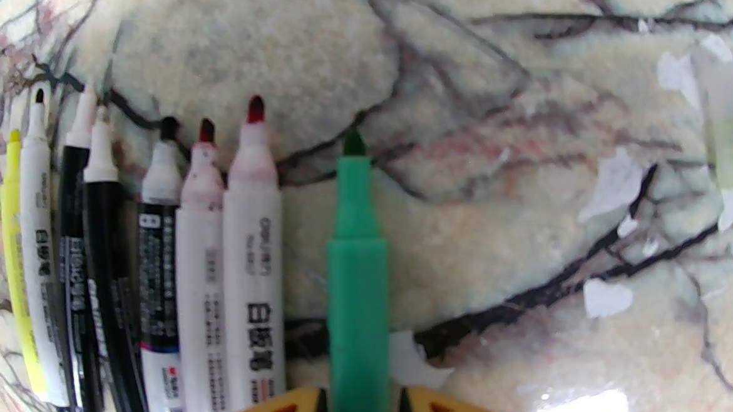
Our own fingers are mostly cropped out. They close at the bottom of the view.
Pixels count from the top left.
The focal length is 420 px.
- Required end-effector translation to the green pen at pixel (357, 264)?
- Right 0.4 cm, up 2.6 cm and forward 1.6 cm.
